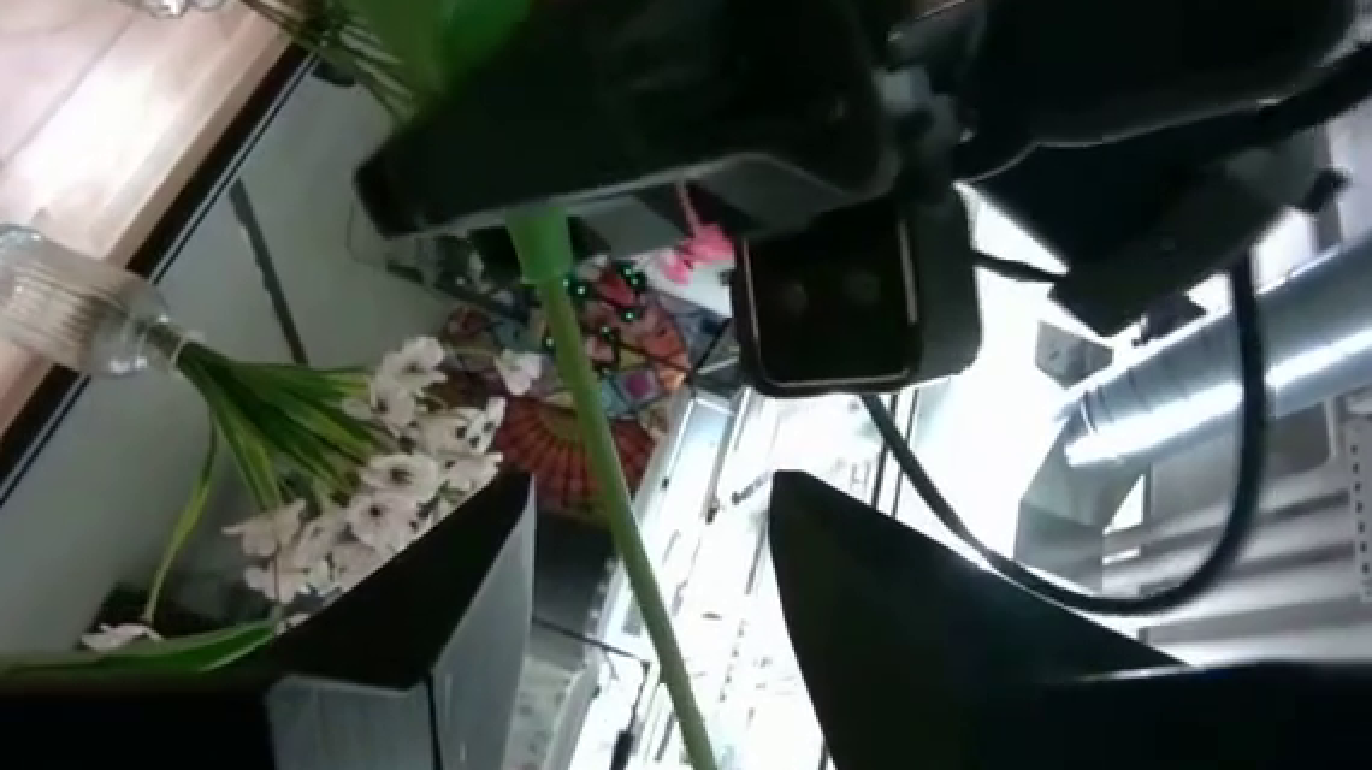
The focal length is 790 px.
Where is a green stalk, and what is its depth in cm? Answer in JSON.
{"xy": [540, 232], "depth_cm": 13.3}
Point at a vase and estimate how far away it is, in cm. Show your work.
Position in the image: (37, 297)
Opposite edges: (39, 354), (76, 253)
Size in pixels = sqrt((76 - 39)^2 + (354 - 253)^2) = 108 px
Real size ≈ 6.0 cm
Distance from the camera = focal length * real size / size in pixels = 790 * 6.0 / 108 = 43.9 cm
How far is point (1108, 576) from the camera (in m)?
2.44
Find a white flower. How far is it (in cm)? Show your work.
Position in the image: (400, 472)
Opposite edges: (359, 478), (439, 478)
Size in pixels = 439 - 359 = 80 px
Real size ≈ 4.0 cm
Distance from the camera = focal length * real size / size in pixels = 790 * 4.0 / 80 = 39.5 cm
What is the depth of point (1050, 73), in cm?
12.7
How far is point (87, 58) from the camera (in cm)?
45.2
